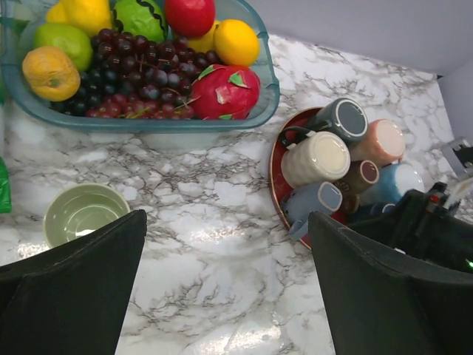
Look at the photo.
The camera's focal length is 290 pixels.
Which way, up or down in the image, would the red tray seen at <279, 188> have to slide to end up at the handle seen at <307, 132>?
Up.

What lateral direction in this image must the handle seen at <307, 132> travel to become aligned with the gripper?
Left.

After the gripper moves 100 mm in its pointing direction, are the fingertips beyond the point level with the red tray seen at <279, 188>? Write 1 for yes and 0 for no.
0

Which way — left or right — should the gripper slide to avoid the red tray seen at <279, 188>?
Left.

